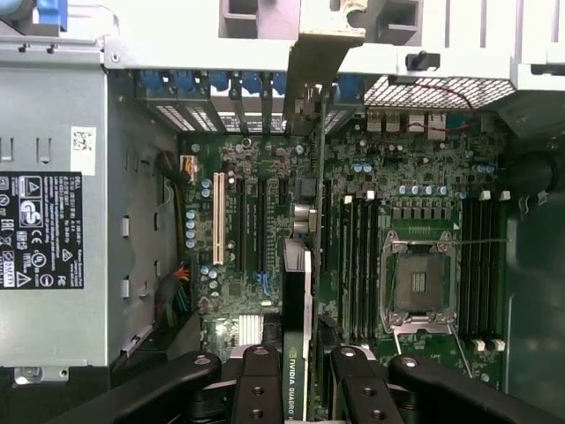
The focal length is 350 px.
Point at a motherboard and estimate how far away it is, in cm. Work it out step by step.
Position in the image: (412, 236)
Opposite edges: (186, 244), (503, 251)
Span in the image = √((503 - 186)² + (251 - 244)²) = 317 px
True span ≈ 31.7 cm
Distance = focal length · true span / span in the image = 350 · 31.7 / 317 = 35.0 cm
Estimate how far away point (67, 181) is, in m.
0.19
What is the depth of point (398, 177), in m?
0.34
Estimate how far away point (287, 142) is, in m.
0.34
